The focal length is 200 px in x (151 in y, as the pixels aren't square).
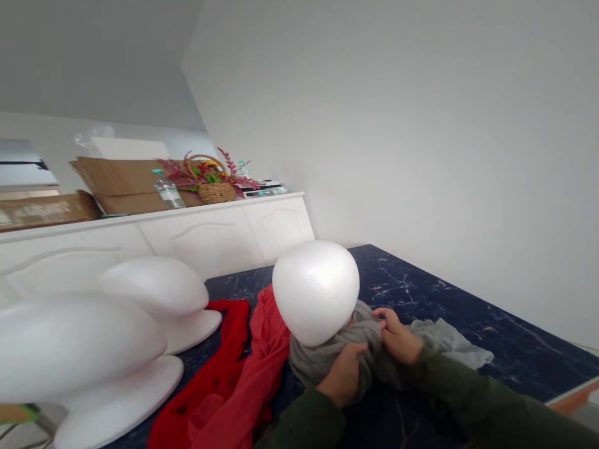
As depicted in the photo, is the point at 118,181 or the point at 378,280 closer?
the point at 378,280

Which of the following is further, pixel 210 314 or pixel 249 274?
pixel 249 274

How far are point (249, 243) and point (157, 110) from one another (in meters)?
1.997

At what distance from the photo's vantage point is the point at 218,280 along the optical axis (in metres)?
0.939

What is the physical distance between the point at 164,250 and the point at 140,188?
1.130ft

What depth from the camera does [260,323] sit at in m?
0.490

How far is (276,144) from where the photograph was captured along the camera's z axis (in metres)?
1.767

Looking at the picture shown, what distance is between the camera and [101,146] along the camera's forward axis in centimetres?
91.2

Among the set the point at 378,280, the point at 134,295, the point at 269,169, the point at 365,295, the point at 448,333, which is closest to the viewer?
the point at 448,333

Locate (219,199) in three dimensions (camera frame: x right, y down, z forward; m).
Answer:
(-0.353, -0.148, 0.974)

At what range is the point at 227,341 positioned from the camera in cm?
47.4

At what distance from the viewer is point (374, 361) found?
27.7cm

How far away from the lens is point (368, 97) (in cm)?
175.6

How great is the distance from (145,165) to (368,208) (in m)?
1.485

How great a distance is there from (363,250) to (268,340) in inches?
25.91

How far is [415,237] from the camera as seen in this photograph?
1609mm

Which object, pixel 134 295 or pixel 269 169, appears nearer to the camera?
pixel 134 295

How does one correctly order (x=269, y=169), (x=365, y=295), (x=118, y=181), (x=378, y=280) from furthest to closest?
(x=269, y=169), (x=118, y=181), (x=378, y=280), (x=365, y=295)

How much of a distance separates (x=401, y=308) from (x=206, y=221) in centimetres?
91.5

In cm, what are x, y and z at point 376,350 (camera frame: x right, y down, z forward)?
(12.0, 26.2, 28.1)

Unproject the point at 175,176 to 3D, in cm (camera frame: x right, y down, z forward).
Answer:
(-52.5, -27.0, 96.0)

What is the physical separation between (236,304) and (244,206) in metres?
0.639

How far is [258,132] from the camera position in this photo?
178.9 cm
